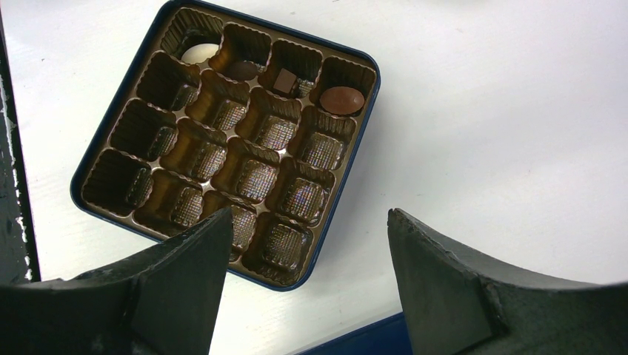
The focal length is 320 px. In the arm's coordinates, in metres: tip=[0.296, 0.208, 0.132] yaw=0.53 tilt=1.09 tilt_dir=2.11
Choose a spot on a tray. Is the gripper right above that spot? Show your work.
Tray: at (212, 142)
Spot straight below the gripper: (311, 224)
Offset right in the picture ≈ -0.087 m
Offset up in the picture ≈ 0.073 m
Picture right, in the arm's axes = (cos(yaw), sin(yaw)) = (cos(0.53), sin(0.53)) = (0.863, 0.506)
Picture up, in the arm's axes = (-sin(yaw), cos(yaw)) = (-0.506, 0.863)
Move = offset right * picture right + offset up * picture up = -0.087 * (0.863, 0.506) + 0.073 * (-0.506, 0.863) = (-0.112, 0.019) m
New position = tip + move = (0.296, 0.208) + (-0.112, 0.019) = (0.184, 0.227) m
Distance to move = sqrt((-0.112)^2 + 0.019^2) = 0.114 m
Lined up (within 0.02 m)? 0.114 >= 0.02, so no
